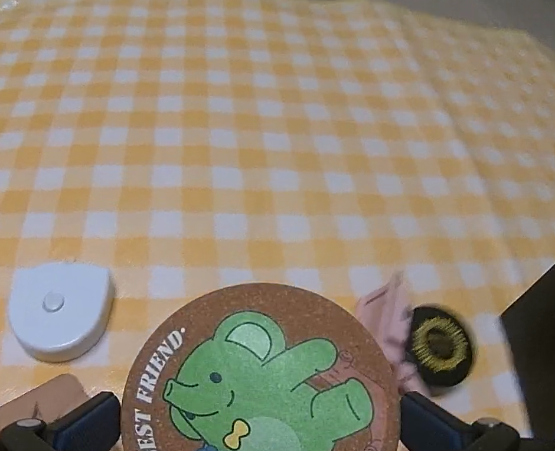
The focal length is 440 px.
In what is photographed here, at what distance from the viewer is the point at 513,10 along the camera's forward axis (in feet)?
2.048

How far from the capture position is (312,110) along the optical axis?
14.00 inches

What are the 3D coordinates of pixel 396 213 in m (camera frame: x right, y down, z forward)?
(0.082, -0.010, 0.301)

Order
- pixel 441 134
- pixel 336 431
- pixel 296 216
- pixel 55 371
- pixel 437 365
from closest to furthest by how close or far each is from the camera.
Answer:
pixel 336 431, pixel 55 371, pixel 437 365, pixel 296 216, pixel 441 134

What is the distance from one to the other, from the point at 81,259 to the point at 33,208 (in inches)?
2.07

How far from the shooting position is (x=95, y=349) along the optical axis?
0.669 feet

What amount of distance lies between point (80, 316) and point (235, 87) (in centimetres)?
23.6

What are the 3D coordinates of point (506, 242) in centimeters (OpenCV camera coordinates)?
(17.1, 0.8, 30.1)

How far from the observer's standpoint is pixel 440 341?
0.749ft

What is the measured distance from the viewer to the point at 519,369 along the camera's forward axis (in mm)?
229

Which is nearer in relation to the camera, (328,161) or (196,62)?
(328,161)

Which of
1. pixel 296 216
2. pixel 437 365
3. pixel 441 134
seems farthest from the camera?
pixel 441 134

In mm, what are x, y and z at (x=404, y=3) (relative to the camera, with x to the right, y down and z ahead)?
(171, -307, 532)

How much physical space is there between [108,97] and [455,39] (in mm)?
405

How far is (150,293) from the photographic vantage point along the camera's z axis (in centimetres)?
23.2

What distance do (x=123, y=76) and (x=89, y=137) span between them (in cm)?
8.0

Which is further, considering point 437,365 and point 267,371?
point 437,365

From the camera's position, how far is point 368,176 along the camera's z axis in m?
0.319

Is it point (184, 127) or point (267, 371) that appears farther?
point (184, 127)

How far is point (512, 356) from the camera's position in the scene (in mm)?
239

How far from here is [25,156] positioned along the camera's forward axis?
0.890 feet

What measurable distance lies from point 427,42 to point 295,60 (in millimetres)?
177

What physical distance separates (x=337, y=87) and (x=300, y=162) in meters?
0.110
